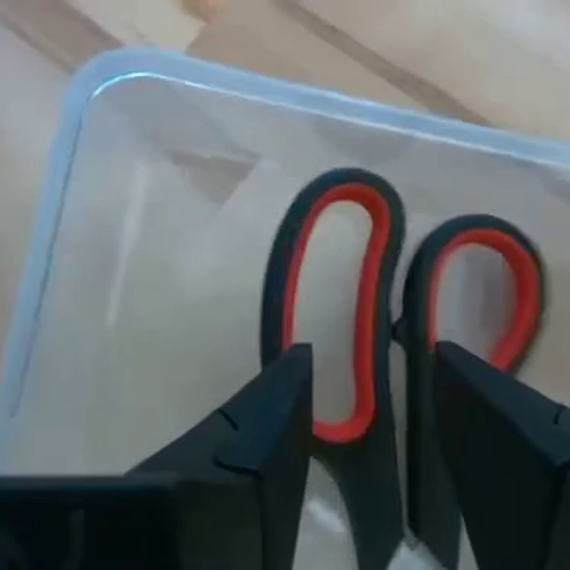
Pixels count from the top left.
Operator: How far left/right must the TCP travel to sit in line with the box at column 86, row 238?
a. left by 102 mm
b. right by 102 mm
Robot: a
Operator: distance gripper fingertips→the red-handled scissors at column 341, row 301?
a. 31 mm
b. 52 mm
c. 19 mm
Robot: b
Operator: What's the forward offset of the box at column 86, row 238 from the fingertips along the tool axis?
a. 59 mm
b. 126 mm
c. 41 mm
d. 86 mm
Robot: d
